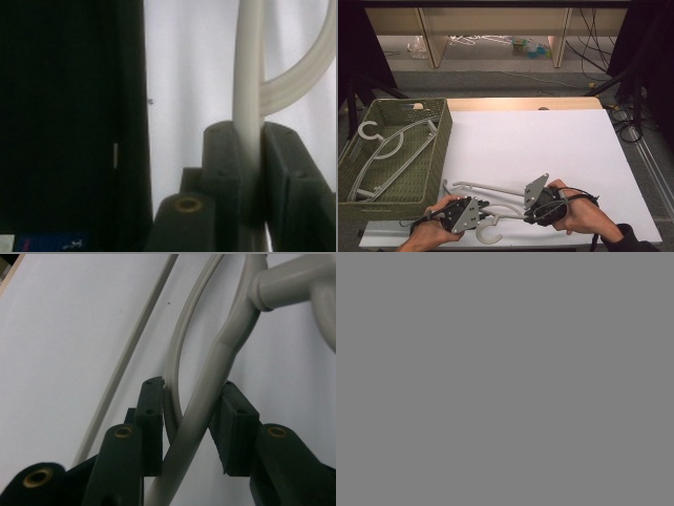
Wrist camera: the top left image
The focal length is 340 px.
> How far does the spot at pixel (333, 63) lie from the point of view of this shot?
18.0cm
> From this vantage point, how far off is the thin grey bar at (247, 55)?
9.1cm
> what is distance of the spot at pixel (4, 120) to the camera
21.8cm
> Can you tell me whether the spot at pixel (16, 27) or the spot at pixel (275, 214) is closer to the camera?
the spot at pixel (275, 214)
